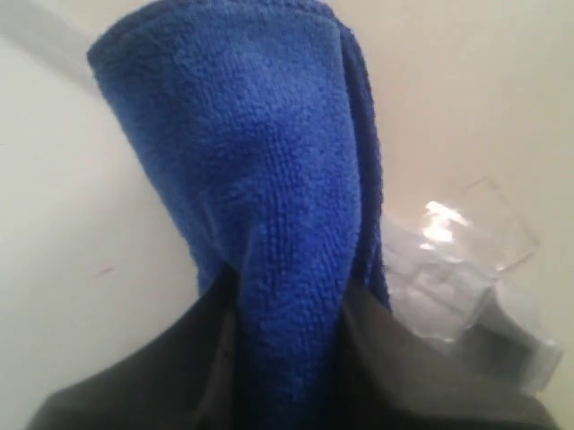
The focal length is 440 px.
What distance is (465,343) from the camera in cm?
14.0

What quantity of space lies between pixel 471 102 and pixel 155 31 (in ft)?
0.35

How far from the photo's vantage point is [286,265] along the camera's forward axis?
9.4 cm

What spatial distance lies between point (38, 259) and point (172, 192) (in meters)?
0.07

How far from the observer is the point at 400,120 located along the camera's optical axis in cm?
15.3

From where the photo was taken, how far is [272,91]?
0.324 feet

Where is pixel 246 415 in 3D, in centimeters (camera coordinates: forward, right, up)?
(9.3, -0.8, -4.6)

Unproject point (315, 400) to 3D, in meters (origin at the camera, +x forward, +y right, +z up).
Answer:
(0.093, 0.006, -0.043)

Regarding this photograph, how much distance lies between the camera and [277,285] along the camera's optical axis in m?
0.09

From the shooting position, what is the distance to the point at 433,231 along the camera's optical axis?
5.77 inches

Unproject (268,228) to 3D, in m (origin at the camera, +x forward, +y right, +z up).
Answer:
(0.096, -0.004, -0.007)

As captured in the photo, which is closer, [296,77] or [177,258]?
[296,77]

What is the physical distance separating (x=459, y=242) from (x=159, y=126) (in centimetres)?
10.2

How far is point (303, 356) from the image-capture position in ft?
0.30

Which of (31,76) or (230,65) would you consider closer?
(230,65)

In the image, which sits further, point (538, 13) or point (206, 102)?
point (538, 13)

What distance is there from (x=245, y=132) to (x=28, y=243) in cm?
9.4

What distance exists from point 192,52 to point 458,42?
10.3 centimetres

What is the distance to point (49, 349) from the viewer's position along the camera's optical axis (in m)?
0.14

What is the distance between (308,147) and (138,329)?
0.277 ft

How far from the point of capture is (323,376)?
9.3cm
